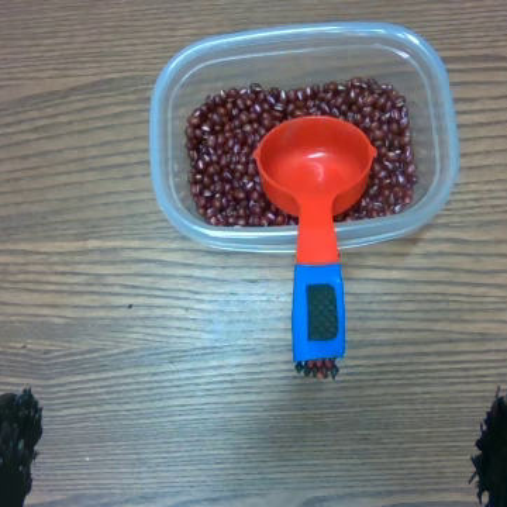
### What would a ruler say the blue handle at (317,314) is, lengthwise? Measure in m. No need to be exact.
0.04

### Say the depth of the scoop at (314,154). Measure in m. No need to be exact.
0.28

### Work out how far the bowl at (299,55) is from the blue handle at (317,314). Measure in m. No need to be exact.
0.15

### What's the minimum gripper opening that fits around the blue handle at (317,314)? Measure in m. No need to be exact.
0.02

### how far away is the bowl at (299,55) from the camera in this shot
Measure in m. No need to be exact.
0.25

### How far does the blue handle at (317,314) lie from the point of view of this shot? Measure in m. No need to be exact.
0.20

